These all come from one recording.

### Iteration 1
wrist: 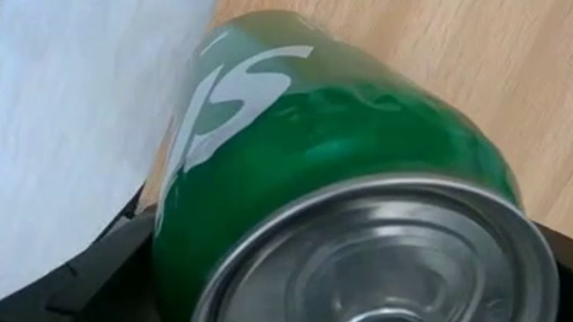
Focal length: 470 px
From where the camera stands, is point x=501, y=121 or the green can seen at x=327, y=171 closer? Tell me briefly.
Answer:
Pretty sure it's the green can seen at x=327, y=171.

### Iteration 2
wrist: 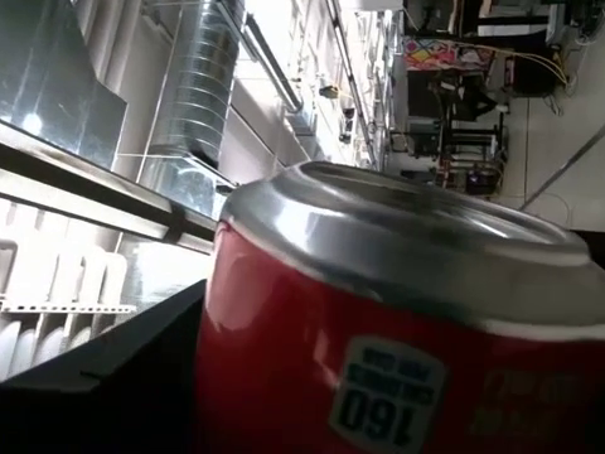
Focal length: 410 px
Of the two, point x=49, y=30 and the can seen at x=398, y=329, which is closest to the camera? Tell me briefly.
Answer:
The can seen at x=398, y=329 is closer to the camera.
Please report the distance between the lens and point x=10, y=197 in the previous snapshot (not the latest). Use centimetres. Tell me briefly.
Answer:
Estimated at 24.7 cm.
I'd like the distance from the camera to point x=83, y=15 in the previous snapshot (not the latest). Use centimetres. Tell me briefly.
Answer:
Estimated at 22.8 cm.
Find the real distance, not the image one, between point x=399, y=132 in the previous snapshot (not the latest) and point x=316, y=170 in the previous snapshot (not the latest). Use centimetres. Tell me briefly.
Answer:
Around 1.5 cm.
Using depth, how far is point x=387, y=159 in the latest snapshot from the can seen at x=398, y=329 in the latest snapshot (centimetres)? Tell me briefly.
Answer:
I get 558.6 cm.
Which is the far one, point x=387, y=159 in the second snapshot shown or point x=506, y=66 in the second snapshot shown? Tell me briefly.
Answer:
My answer is point x=387, y=159 in the second snapshot shown.
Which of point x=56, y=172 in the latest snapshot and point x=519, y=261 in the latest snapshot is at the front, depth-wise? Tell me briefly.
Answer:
Point x=519, y=261 in the latest snapshot, it seems.
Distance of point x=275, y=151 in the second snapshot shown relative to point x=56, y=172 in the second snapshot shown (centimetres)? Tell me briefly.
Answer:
320.4 cm
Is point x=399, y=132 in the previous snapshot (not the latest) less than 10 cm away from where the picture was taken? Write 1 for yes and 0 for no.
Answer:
1
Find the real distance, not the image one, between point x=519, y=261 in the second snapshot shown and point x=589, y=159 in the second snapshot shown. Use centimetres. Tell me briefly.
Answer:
Somewhere around 348.9 cm.
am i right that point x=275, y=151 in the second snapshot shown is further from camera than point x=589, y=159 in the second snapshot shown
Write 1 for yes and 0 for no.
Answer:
1
